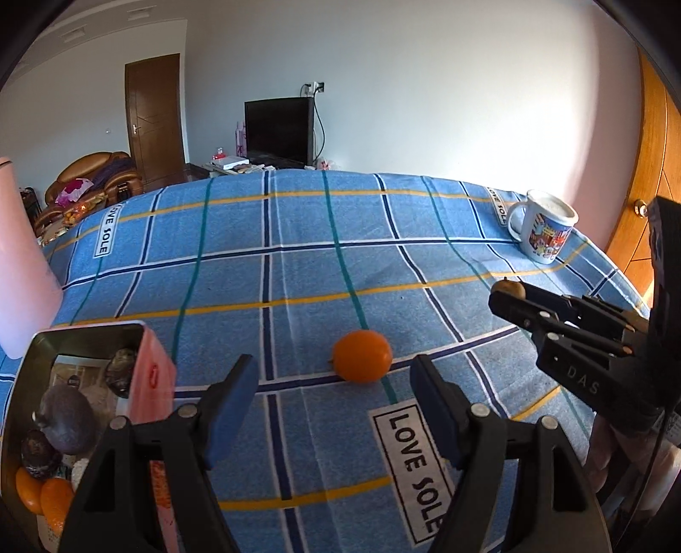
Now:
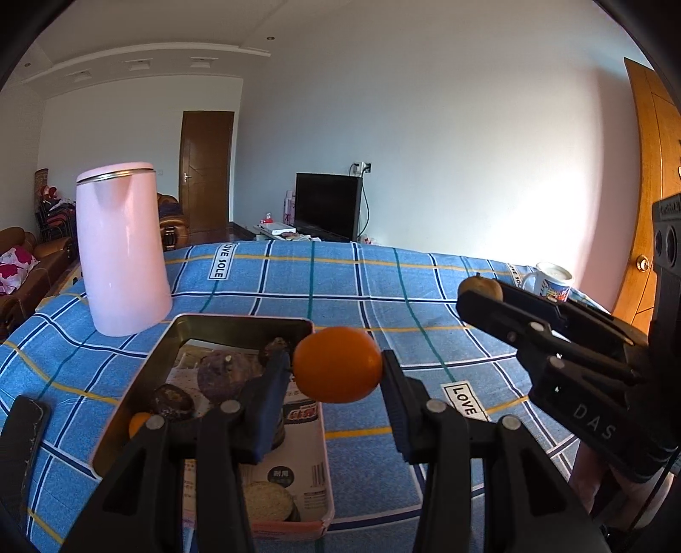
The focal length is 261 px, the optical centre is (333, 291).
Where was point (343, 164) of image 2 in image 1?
[294, 87]
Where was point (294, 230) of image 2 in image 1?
[247, 161]
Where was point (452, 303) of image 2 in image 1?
[408, 244]
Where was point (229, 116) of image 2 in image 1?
[175, 59]
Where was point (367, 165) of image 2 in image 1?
[320, 84]
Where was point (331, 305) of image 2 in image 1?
[224, 266]
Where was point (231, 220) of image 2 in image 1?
[187, 161]
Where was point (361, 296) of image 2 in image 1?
[268, 247]
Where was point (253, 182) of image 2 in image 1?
[205, 119]
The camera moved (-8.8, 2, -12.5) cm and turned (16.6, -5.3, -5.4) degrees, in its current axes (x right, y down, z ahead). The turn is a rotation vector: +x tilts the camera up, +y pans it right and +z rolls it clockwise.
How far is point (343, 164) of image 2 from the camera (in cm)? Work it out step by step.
In image 1: (294, 87)
Lens distortion: too large to triangulate
Estimated depth ≈ 186.6 cm
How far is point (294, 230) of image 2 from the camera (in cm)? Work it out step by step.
In image 1: (247, 161)
Lens distortion: too large to triangulate
Estimated depth ≈ 219.1 cm
